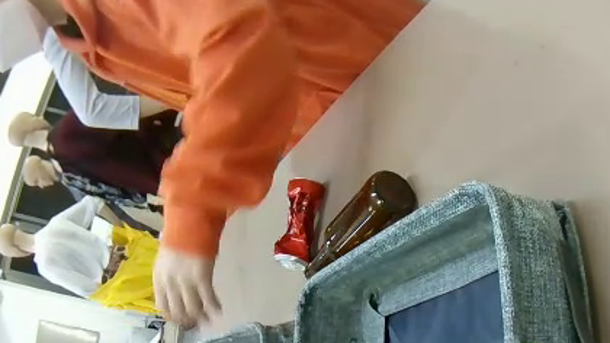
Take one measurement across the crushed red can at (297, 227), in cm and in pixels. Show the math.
Real span ≈ 12.8 cm
Opposite edges: (289, 268), (308, 179)
Apparent span = √((308 − 289)² + (268 − 179)²) = 91 px
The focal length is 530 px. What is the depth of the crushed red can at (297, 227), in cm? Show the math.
Distance = focal length × real span / apparent span = 530 × 12.8 / 91 = 74.5 cm
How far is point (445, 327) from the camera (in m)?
0.444
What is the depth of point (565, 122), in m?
0.372
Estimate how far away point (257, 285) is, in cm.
94.2
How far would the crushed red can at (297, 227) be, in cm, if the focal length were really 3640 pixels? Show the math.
Distance = focal length × real span / apparent span = 3640 × 12.8 / 91 = 512.0 cm
